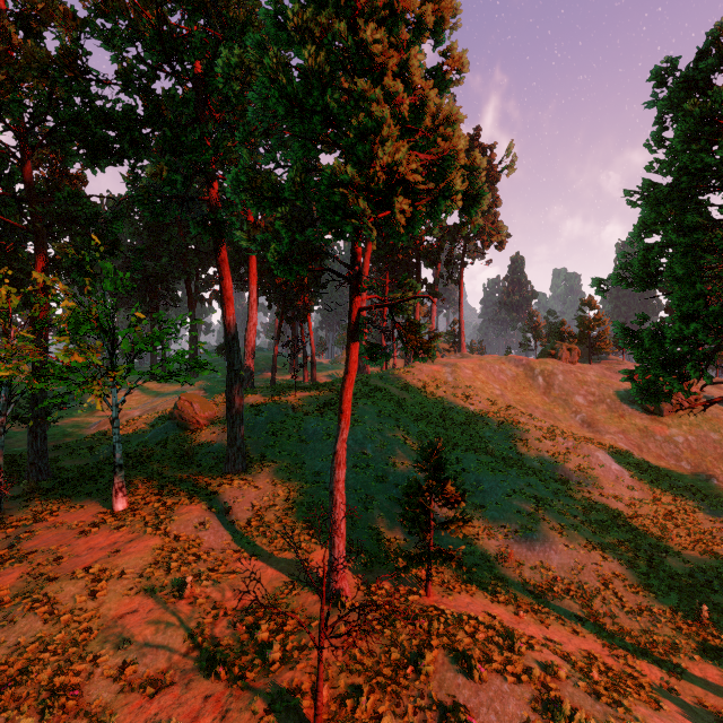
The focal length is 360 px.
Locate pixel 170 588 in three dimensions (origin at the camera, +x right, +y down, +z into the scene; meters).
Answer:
(-6.68, 7.91, 12.62)

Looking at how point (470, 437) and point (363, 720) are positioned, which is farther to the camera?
point (470, 437)

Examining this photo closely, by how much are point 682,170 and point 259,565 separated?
71.9ft

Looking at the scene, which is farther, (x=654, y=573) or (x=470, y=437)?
(x=470, y=437)

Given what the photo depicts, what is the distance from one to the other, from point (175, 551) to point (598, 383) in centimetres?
4371

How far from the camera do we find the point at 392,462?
2322cm

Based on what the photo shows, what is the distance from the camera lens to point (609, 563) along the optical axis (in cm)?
1947

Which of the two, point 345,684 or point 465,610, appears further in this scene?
point 465,610

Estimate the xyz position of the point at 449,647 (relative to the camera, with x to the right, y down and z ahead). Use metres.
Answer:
(2.55, 8.34, 10.53)

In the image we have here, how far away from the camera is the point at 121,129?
21.5m

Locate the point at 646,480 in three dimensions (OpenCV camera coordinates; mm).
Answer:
(22192, 9272, 28125)

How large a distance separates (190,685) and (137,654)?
200cm

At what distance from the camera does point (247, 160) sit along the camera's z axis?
10016 millimetres

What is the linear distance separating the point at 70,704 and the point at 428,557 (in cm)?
1137

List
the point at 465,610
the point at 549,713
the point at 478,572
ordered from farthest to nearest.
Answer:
the point at 478,572 > the point at 465,610 > the point at 549,713

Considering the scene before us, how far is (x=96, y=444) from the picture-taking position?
30.0 meters

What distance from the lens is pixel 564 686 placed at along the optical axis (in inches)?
405

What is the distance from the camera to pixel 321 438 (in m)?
23.7

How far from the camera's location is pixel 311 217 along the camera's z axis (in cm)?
4316

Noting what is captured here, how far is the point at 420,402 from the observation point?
1309 inches

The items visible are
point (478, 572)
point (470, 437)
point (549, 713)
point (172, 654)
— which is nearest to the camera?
point (549, 713)

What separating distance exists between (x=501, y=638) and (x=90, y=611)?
510 inches

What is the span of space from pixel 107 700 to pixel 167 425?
20502 millimetres
